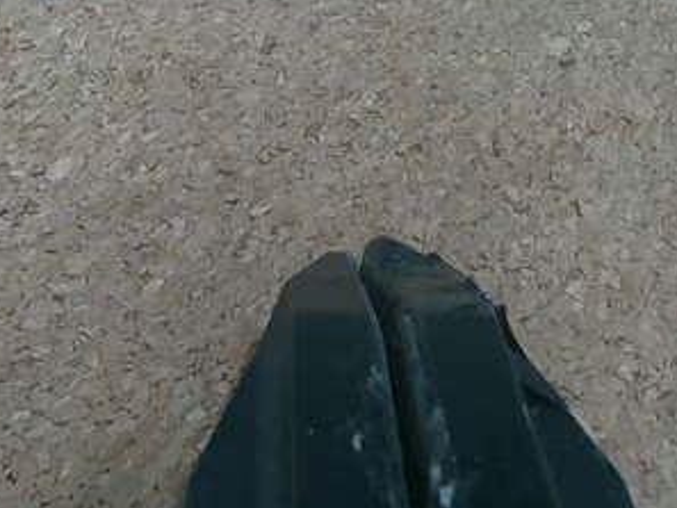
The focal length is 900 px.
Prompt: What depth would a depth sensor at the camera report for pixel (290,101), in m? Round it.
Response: About 0.12 m.

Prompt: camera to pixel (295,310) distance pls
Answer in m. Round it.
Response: About 0.08 m.

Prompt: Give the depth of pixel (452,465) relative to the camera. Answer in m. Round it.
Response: About 0.06 m.

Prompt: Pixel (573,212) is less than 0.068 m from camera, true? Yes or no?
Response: No.

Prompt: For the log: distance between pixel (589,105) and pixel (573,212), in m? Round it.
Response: About 0.02 m.

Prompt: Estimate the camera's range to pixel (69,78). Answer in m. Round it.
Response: About 0.12 m.

